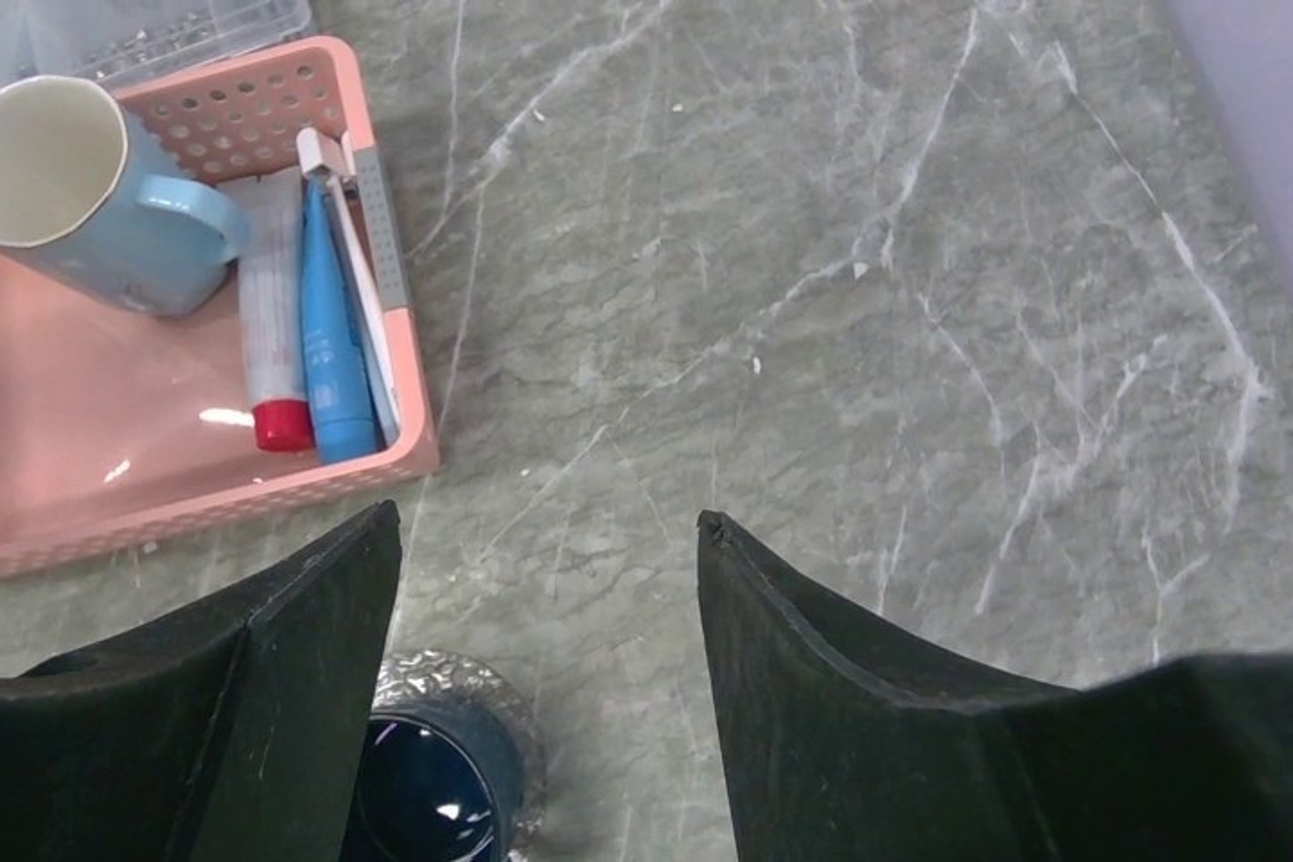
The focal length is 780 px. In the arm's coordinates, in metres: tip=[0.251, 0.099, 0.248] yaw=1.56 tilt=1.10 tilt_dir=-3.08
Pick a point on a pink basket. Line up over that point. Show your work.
Pink basket: pixel (58, 449)
Spot straight below the gripper: (629, 575)
Gap right in the image ~ -0.309 m
Gap up in the image ~ 0.067 m
Image right, in the arm's axes = (cos(yaw), sin(yaw)) = (cos(1.56), sin(1.56)) = (0.011, 1.000)
Image up, in the arm's axes = (-sin(yaw), cos(yaw)) = (-1.000, 0.011)
Move = gap right * image right + gap up * image up = -0.309 * (0.011, 1.000) + 0.067 * (-1.000, 0.011) = (-0.070, -0.308) m
New position = tip + move = (0.251, 0.099) + (-0.070, -0.308) = (0.181, -0.209) m
Length of the move = sqrt((-0.070)**2 + (-0.308)**2) = 0.316 m
Already lined up (within 0.02 m)? 0.316 >= 0.02, so no
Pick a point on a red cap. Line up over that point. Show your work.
Red cap: pixel (281, 417)
Spot straight below the gripper: (629, 575)
Gap right in the image ~ -0.168 m
Gap up in the image ~ 0.075 m
Image right, in the arm's axes = (cos(yaw), sin(yaw)) = (cos(1.56), sin(1.56)) = (0.011, 1.000)
Image up, in the arm's axes = (-sin(yaw), cos(yaw)) = (-1.000, 0.011)
Move = gap right * image right + gap up * image up = -0.168 * (0.011, 1.000) + 0.075 * (-1.000, 0.011) = (-0.077, -0.167) m
New position = tip + move = (0.251, 0.099) + (-0.077, -0.167) = (0.174, -0.068) m
Length of the move = sqrt((-0.077)**2 + (-0.167)**2) = 0.184 m
Already lined up (within 0.02 m)? 0.184 >= 0.02, so no
